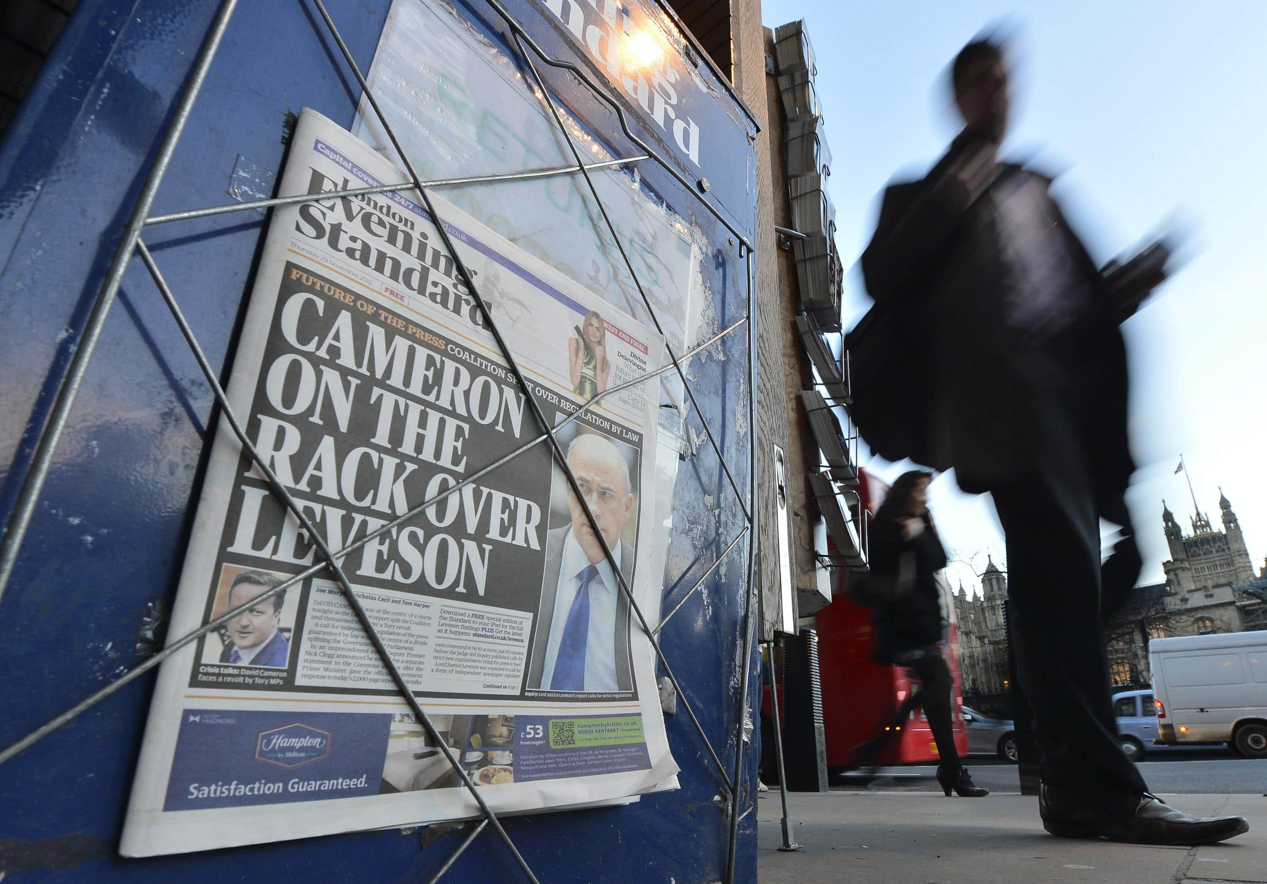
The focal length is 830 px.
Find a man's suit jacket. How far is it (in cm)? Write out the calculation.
Pixel: (981, 343)
Opposite edges: (895, 186), (1107, 490)
Apparent size = √((1107 - 895)² + (490 - 186)²) = 371 px
True size ≈ 74.0 cm
Depth = focal length · true size / apparent size = 830 · 74.0 / 371 = 165.6 cm
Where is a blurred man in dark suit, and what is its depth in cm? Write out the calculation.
Pixel: (1033, 433)
Opposite edges: (957, 60), (1121, 839)
Apparent size = √((1121 - 957)² + (839 - 60)²) = 796 px
True size ≈ 153.0 cm
Depth = focal length · true size / apparent size = 830 · 153.0 / 796 = 159.5 cm
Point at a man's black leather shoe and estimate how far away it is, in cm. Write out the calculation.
Pixel: (1129, 821)
Opposite edges: (1038, 806), (1246, 831)
Apparent size = √((1246 - 1038)² + (831 - 806)²) = 209 px
True size ≈ 33.1 cm
Depth = focal length · true size / apparent size = 830 · 33.1 / 209 = 131.4 cm
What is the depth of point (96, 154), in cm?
60.8
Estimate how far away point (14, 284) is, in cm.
56.8
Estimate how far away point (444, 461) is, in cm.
75.3
